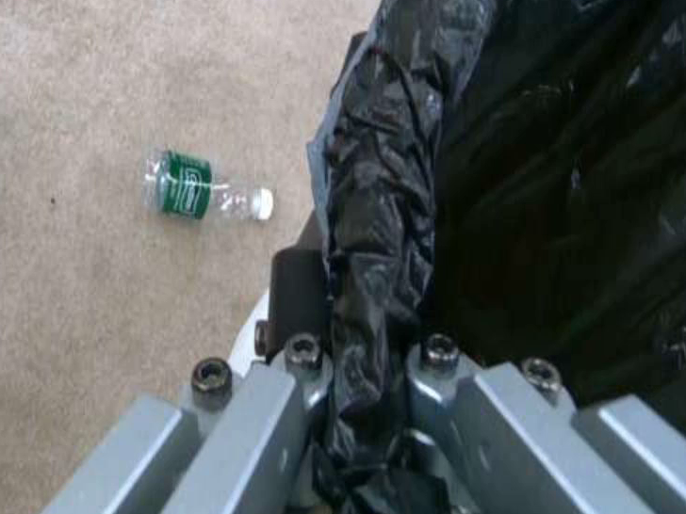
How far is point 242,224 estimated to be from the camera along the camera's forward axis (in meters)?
0.613

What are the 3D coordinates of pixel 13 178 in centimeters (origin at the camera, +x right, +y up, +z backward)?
(-37.5, 6.7, -48.5)

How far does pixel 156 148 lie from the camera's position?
23.50 inches

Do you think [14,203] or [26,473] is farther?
[14,203]

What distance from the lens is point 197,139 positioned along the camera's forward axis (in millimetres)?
639

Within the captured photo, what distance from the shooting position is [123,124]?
0.588 metres

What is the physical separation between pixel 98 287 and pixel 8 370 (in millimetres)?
105

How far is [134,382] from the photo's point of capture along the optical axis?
1.508ft

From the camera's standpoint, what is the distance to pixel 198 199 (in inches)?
21.16

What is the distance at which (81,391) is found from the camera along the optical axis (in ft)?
1.417

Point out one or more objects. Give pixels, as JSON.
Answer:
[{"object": "clear green-labelled plastic bottle", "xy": [203, 188]}]

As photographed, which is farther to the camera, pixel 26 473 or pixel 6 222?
pixel 6 222

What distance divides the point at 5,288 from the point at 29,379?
8.1cm

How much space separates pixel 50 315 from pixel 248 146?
33.0 cm

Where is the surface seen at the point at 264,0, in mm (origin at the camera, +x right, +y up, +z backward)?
(-151, 371, -861)

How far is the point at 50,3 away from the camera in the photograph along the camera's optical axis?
61.5cm

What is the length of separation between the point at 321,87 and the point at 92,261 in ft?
1.557

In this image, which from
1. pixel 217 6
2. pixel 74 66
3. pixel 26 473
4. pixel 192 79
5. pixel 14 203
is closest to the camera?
pixel 26 473
